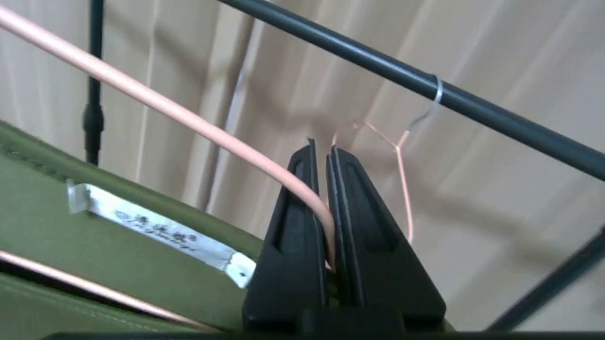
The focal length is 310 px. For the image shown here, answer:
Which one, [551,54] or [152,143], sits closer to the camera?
[551,54]

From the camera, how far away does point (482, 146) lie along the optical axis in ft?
1.770

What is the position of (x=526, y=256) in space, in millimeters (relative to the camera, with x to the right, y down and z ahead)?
(463, 176, 630)

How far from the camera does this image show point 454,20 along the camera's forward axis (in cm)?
44.2

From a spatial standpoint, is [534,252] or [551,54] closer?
[551,54]

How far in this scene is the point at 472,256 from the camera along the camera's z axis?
0.647 metres

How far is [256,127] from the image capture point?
63.7 centimetres

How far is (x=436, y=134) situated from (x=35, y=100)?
94.5 centimetres

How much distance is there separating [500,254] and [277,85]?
1.872ft

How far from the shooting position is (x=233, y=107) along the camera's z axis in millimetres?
625

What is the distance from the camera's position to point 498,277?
673 millimetres

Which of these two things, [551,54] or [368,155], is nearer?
[551,54]

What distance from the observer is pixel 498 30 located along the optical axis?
437 mm

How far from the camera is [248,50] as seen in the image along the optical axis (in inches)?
21.78

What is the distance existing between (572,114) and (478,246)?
11.60 inches

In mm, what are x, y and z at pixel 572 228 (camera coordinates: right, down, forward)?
(511, 107, 575)

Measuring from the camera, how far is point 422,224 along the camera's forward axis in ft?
2.104

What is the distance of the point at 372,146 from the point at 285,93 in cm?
19.7

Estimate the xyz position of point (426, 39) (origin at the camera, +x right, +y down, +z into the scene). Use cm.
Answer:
(19.1, -20.3, 46.9)

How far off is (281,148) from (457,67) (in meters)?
0.355

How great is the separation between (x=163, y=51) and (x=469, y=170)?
2.047 ft
